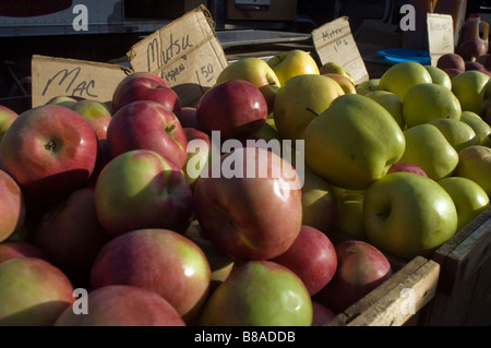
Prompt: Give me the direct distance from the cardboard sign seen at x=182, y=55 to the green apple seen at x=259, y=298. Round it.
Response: 50 cm

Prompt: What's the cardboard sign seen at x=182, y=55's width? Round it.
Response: 13 cm

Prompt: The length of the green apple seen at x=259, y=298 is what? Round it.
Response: 7 cm

